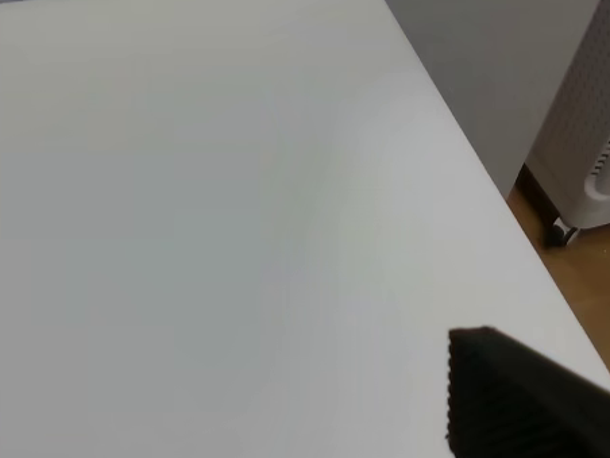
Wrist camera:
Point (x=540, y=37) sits 0.782 m from the camera.
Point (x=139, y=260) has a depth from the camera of 0.404 m.
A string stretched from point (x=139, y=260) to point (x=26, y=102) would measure 0.141 m.
